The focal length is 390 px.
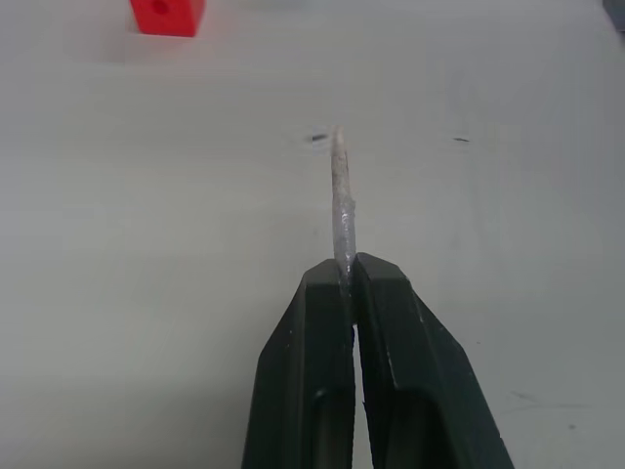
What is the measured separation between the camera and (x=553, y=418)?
0.108 m

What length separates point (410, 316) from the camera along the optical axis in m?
0.068

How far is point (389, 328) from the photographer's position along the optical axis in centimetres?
6.6

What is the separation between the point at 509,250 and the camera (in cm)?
13.6

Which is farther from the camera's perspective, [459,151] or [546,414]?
[459,151]

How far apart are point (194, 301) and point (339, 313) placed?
0.060 metres

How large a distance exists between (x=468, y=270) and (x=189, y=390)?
95mm

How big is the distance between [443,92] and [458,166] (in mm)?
45

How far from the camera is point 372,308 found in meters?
0.070

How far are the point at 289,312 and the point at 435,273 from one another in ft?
0.233

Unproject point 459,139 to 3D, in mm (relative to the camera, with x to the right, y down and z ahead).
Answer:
(62, -40, 162)

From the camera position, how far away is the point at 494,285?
12.9 centimetres

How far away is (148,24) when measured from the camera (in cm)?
18.7

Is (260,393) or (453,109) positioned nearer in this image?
(260,393)

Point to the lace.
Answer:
(343, 195)

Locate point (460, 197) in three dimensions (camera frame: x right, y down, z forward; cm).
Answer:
(5.6, -1.4, 14.6)

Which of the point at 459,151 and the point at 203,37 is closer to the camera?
the point at 459,151

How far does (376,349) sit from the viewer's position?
6.4 centimetres
